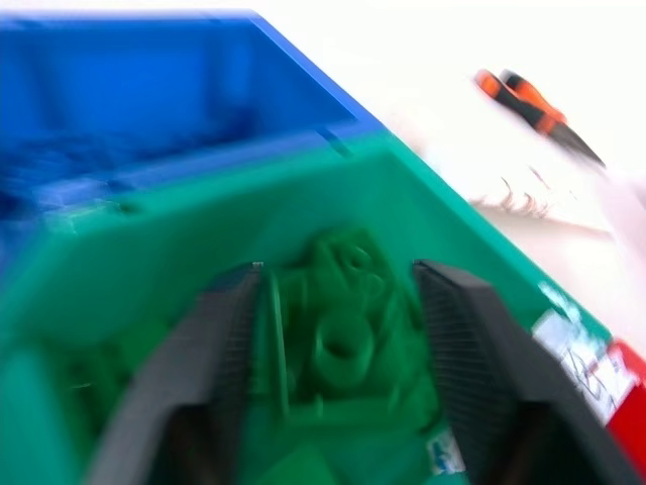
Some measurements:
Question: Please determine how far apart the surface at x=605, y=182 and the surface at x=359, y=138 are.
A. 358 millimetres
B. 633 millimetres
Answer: A

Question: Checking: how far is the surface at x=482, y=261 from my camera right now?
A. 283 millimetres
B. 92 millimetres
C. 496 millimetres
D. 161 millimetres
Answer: D

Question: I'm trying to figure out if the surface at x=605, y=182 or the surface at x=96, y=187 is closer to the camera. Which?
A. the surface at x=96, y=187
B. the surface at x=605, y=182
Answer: A

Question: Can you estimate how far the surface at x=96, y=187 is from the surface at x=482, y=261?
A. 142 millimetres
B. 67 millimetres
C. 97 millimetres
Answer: A

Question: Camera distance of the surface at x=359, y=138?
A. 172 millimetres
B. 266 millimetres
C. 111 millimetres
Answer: A

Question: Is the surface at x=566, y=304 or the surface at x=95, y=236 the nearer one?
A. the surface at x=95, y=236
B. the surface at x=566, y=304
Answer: A

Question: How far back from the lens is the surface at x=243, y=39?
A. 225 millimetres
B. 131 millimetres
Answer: A

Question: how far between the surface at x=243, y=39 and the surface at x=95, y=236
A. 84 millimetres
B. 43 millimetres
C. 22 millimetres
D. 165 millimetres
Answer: D

